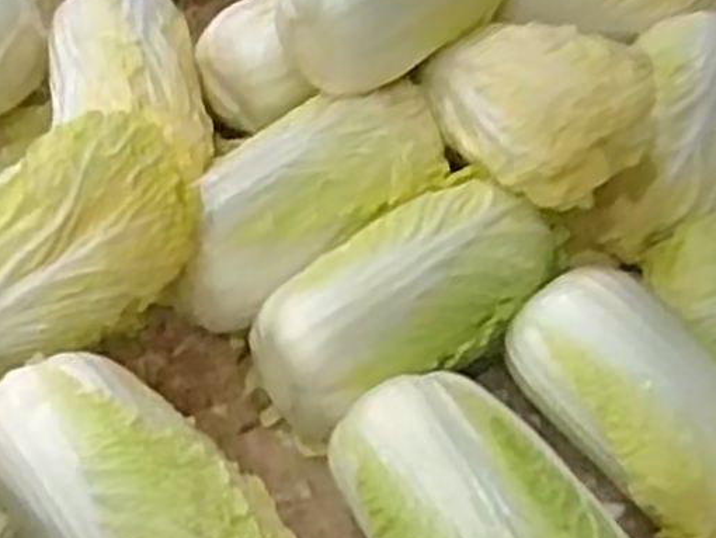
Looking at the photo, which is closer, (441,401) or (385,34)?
(441,401)

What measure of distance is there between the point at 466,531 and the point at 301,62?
0.974ft

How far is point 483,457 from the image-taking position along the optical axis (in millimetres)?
501

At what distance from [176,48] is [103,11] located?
50 mm

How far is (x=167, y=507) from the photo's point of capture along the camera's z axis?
1.531 ft

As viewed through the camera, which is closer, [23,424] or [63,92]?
[23,424]

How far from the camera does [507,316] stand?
0.589 m

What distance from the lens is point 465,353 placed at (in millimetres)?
573

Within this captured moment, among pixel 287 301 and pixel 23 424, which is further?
pixel 287 301

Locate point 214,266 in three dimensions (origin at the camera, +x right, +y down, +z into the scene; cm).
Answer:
(-7.5, -0.1, 57.6)

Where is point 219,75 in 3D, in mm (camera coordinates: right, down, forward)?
(-88, -124, 705)

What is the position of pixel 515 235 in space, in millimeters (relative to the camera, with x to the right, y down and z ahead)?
(84, -18, 594)

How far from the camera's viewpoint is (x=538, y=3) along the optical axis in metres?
0.754

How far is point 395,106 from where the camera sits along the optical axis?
0.646 metres

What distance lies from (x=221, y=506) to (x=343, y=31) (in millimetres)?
281

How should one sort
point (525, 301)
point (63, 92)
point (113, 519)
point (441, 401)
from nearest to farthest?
point (113, 519)
point (441, 401)
point (525, 301)
point (63, 92)

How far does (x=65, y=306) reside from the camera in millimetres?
535

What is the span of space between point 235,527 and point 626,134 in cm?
27.9

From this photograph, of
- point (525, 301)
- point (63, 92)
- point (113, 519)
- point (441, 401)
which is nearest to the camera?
point (113, 519)

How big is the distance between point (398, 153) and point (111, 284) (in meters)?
0.173

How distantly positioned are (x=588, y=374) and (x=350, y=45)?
0.742ft

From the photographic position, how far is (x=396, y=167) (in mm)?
608

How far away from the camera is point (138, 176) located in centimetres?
52.8
